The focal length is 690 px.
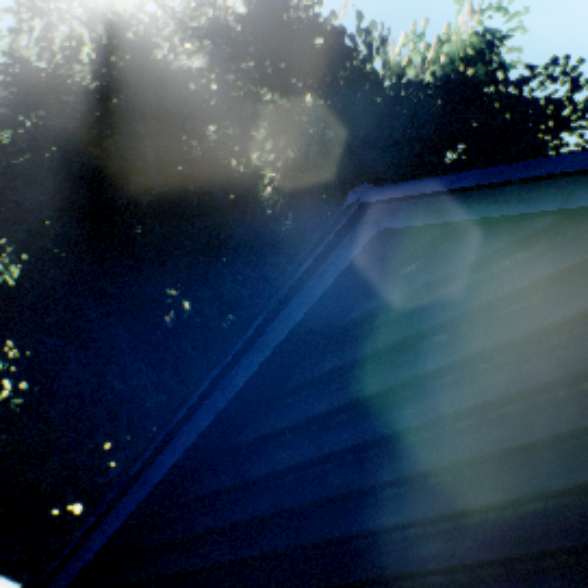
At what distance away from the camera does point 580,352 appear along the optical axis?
316 cm

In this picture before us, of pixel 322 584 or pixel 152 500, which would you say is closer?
pixel 322 584

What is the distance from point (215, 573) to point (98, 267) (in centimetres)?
1580

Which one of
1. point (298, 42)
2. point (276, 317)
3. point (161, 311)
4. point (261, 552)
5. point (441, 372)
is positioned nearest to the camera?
point (441, 372)

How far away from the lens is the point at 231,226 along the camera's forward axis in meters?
18.9

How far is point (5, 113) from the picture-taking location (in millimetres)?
20537

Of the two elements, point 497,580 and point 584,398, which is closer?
point 584,398

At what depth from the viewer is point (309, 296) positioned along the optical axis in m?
3.82

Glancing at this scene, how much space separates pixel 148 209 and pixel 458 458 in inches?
677

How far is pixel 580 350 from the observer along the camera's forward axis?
316 centimetres

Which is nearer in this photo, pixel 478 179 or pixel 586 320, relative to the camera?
pixel 478 179

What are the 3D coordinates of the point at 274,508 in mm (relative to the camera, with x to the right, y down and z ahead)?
(-107, 1323, 4670)

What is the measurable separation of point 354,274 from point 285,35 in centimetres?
1884

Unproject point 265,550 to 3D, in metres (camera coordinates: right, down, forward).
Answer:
(-0.16, 1.57, 4.70)

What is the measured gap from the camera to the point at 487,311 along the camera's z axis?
3.55 m

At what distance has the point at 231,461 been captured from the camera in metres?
5.06

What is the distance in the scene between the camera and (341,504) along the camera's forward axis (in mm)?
4227

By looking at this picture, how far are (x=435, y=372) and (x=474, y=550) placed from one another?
858mm

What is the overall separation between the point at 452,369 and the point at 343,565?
4.35ft

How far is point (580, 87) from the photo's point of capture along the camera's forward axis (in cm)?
1901

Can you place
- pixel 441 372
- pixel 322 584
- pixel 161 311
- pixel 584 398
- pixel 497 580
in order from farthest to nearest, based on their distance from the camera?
pixel 161 311 → pixel 322 584 → pixel 441 372 → pixel 497 580 → pixel 584 398

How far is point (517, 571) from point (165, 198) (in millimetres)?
17943

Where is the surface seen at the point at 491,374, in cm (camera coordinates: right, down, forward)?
(99, 39, 351)
